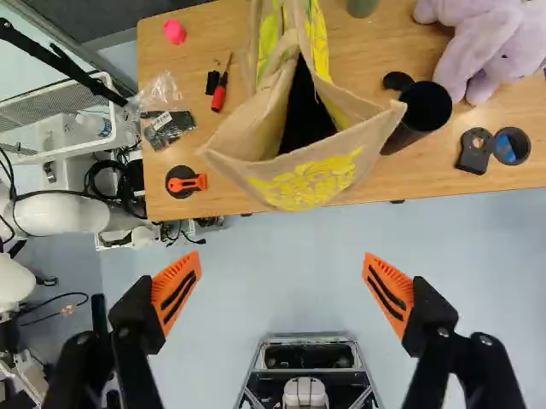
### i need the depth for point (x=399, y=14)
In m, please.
0.493 m, roughly.

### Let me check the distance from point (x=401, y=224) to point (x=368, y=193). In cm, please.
It's about 79.7 cm.

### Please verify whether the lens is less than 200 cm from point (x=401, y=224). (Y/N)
Y.

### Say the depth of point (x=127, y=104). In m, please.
Looks like 0.579 m.

